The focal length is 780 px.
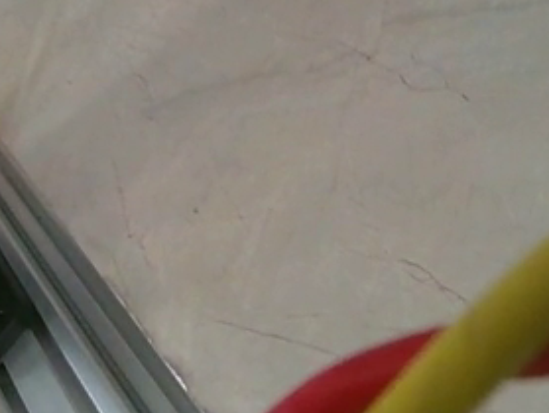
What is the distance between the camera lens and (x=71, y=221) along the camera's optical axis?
0.389 metres

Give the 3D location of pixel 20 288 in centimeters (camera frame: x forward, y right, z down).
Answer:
(38.2, -13.0, 4.2)

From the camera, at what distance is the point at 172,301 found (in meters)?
0.329

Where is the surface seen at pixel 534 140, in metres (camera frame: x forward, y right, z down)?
(0.279, 0.086, -0.023)

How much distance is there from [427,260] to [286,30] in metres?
0.143

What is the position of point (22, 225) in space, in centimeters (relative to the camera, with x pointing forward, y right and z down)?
(40.9, -13.8, 1.1)

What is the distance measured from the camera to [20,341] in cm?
36.7

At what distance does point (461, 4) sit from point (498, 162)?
0.076 meters

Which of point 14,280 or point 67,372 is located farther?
point 14,280

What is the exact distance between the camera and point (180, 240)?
34.2 centimetres

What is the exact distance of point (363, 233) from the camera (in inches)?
11.65

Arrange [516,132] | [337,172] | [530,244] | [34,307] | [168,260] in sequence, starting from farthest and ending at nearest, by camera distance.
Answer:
1. [34,307]
2. [168,260]
3. [337,172]
4. [516,132]
5. [530,244]

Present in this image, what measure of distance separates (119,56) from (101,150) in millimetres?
64

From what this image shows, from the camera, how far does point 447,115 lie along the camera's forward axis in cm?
30.1

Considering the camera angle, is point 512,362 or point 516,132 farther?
point 516,132

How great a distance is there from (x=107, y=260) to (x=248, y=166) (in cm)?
8.2

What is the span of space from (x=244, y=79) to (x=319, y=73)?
0.041m

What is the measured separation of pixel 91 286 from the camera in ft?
1.176

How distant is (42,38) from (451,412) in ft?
1.588

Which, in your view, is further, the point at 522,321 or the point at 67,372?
the point at 67,372

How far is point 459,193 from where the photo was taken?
0.930 ft

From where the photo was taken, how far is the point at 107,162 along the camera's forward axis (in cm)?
39.4

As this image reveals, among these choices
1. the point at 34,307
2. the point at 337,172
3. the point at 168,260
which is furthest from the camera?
the point at 34,307
